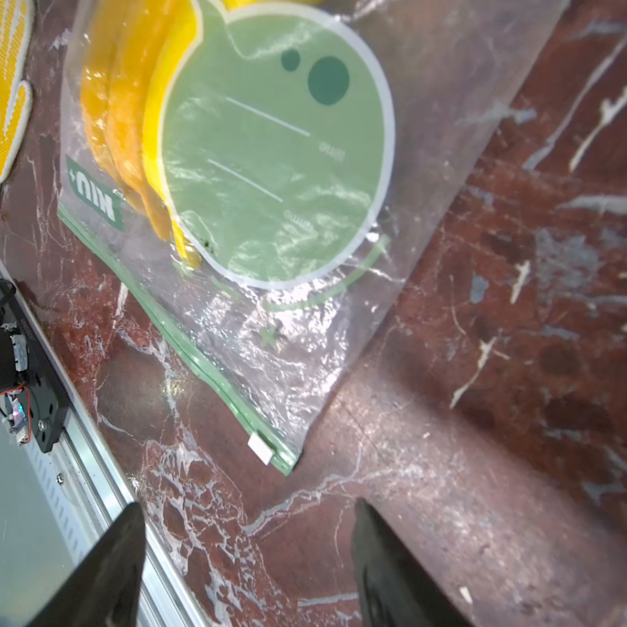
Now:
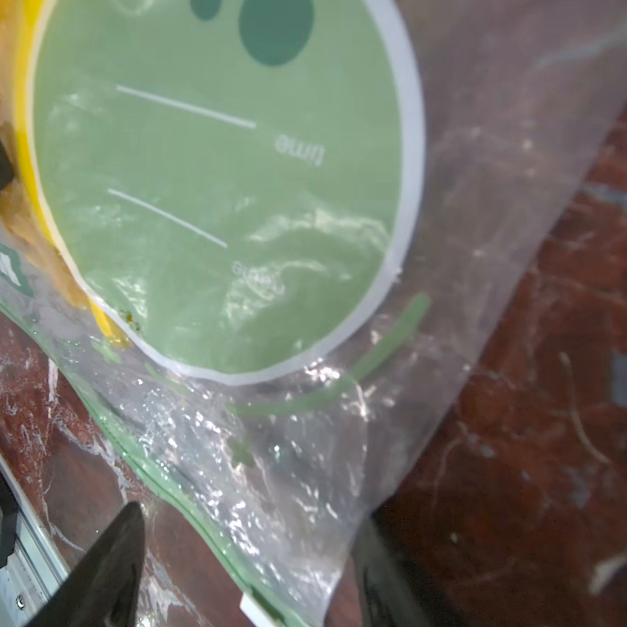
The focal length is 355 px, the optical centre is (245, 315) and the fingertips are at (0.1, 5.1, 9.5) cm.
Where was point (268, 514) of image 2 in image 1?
[279, 377]
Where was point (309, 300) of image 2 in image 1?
[325, 237]
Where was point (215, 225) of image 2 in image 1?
[276, 188]
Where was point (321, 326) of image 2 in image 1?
[330, 253]
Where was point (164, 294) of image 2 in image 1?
[234, 230]
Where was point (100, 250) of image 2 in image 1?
[194, 198]
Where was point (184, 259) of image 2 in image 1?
[252, 207]
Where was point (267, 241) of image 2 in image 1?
[307, 200]
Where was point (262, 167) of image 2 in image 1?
[309, 158]
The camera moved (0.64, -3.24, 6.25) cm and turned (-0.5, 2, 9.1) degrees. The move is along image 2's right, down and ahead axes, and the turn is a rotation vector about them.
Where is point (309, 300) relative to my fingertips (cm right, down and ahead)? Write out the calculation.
Same point in image 1: (325, 237)
Lens distortion: small, but non-square pixels can throw off triangulation
Estimated depth ≈ 8.3 cm
Right of the camera = (x - centre x) * depth / focal length = (309 - 245) * 8.3 / 355 = 1.5 cm
Down from the camera = (y - centre y) * depth / focal length = (300 - 315) * 8.3 / 355 = -0.4 cm
From the fingertips = (right, down, depth) - fingertips = (1.5, -0.4, 8.3) - (0.1, 5.1, 9.5) = (1.4, -5.5, -1.2) cm
Between the fingers? no
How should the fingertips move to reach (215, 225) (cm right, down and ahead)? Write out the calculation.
Same point in image 1: (276, 188)
Lens distortion: small, but non-square pixels can throw off triangulation
Estimated depth ≈ 9.1 cm
Right of the camera ≈ -0.8 cm
Down from the camera ≈ -2.1 cm
From the fingertips = (right, down, depth) - fingertips = (-0.8, -2.1, 9.1) - (0.1, 5.1, 9.5) = (-0.9, -7.2, -0.4) cm
Between the fingers? no
